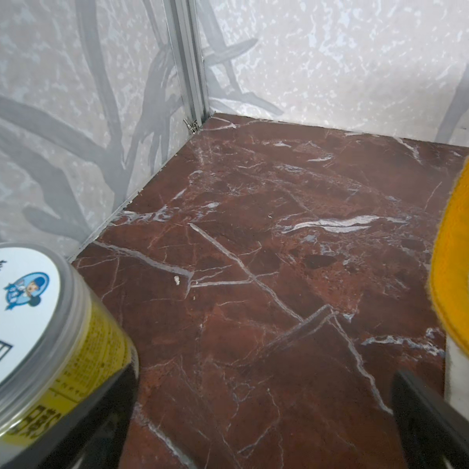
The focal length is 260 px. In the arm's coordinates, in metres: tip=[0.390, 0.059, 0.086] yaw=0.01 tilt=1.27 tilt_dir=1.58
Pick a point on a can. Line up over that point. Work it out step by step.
Can: pixel (7, 341)
Spot straight below the gripper: (264, 432)
Error right in the image ~ -0.095 m
Error up in the image ~ 0.011 m
Image right, in the arm's axes = (cos(yaw), sin(yaw)) = (cos(0.01), sin(0.01)) = (1.000, 0.010)
Image up, in the arm's axes = (-sin(yaw), cos(yaw)) = (-0.010, 1.000)
Move = error right * image right + error up * image up = -0.095 * (1.000, 0.010) + 0.011 * (-0.010, 1.000) = (-0.095, 0.010) m
Goal = tip + move = (0.390, 0.059) + (-0.095, 0.010) = (0.295, 0.069) m
Length of the move = sqrt((-0.095)**2 + 0.010**2) = 0.096 m
Already lined up (within 0.02 m)? 0.096 >= 0.02, so no
